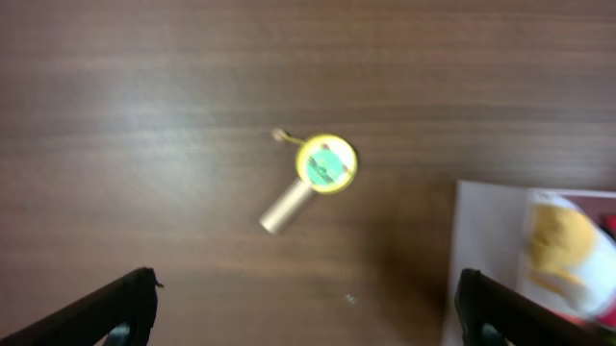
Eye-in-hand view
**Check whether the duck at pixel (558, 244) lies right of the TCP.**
Yes

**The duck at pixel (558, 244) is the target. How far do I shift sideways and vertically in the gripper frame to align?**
154 mm right, 51 mm down

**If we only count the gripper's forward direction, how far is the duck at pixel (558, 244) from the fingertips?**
Approximately 81 mm

